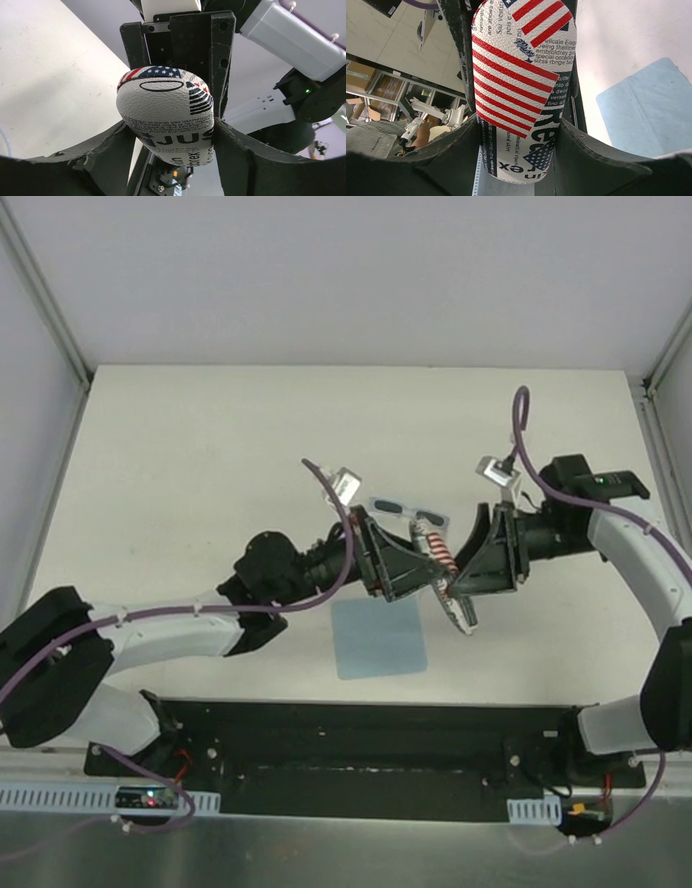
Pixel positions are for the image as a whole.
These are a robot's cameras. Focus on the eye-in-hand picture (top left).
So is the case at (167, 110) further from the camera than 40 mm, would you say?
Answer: Yes
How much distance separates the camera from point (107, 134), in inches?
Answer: 3.9
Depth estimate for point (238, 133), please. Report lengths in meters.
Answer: 0.106
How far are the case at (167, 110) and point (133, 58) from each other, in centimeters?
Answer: 9.8
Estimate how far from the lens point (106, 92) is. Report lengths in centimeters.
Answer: 45.7
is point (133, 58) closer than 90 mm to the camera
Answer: No
